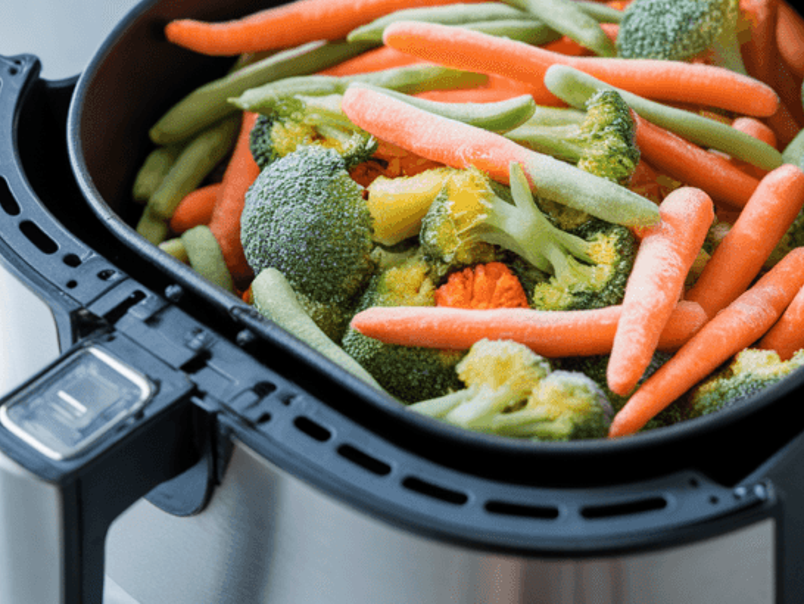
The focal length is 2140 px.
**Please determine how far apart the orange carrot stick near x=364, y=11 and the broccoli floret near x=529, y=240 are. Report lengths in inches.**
4.7 inches

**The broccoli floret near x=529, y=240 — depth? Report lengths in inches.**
21.1 inches

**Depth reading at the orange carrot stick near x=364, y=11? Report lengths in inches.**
24.5 inches

